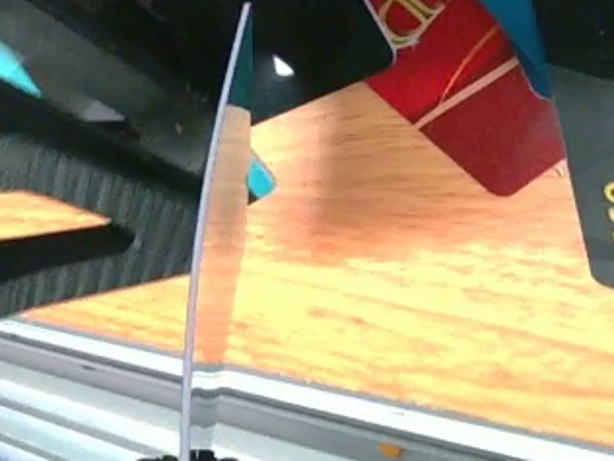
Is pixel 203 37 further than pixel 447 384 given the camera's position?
No

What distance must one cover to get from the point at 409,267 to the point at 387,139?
0.096ft

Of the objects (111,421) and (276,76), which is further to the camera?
(111,421)

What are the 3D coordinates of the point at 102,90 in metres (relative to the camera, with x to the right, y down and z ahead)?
(-0.037, -0.026, 0.136)

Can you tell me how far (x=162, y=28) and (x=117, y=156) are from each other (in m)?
0.042

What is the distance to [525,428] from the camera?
16.9cm

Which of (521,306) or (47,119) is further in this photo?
(521,306)

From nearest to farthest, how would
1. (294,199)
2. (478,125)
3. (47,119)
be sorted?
(47,119), (478,125), (294,199)

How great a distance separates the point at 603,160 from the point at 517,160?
0.52 inches

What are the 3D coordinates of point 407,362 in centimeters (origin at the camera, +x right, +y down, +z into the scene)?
(2.1, 2.9, 17.2)

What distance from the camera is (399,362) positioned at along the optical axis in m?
0.173

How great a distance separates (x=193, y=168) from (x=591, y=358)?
0.082 meters

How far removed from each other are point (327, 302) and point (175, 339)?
0.190 feet

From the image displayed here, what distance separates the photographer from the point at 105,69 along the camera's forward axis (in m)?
0.133

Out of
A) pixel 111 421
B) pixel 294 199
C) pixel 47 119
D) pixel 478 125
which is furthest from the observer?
pixel 111 421

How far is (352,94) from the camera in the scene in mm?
136

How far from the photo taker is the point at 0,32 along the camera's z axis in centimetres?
12.6

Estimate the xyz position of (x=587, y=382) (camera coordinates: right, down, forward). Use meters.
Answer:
(0.051, 0.028, 0.152)

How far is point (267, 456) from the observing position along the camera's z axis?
22.5cm

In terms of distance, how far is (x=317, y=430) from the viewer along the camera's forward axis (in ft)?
0.680

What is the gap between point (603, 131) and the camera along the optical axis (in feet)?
0.381

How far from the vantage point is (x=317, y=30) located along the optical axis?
13.0 cm

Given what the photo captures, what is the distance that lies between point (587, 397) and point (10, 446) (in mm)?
258
